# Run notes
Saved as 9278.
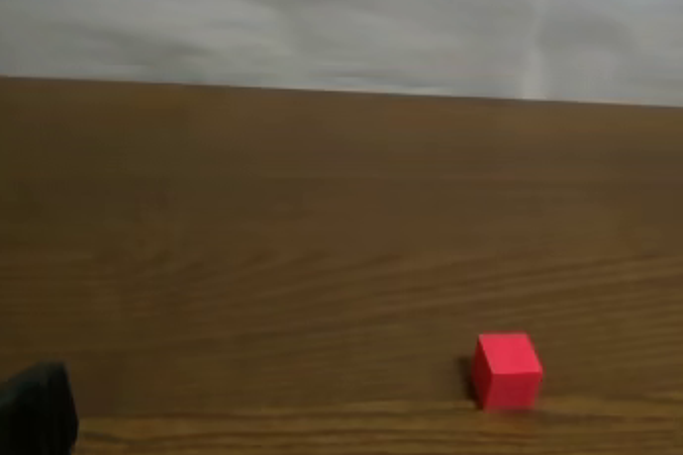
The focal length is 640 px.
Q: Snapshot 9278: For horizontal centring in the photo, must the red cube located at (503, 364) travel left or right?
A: left
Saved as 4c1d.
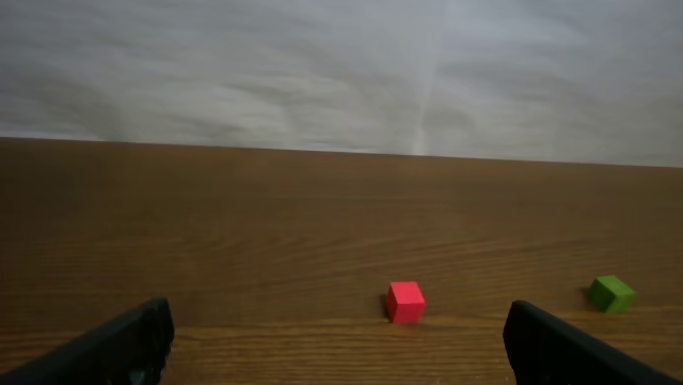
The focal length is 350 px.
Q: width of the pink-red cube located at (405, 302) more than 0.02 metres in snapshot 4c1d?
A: yes
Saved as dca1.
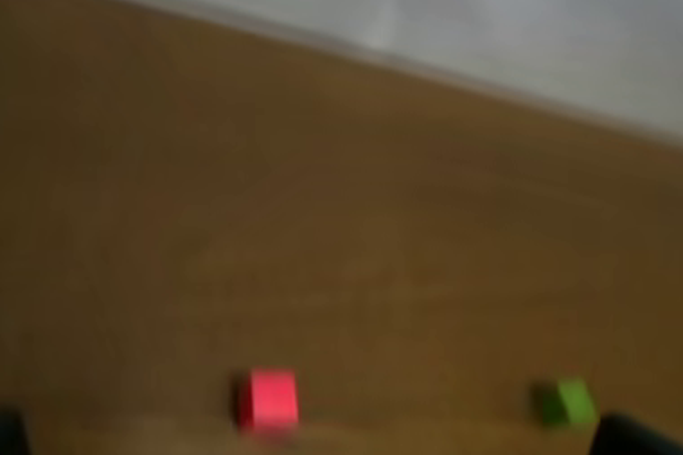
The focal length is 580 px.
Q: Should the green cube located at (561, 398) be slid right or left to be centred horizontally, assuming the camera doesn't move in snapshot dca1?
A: left
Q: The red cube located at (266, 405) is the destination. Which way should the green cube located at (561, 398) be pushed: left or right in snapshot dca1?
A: left
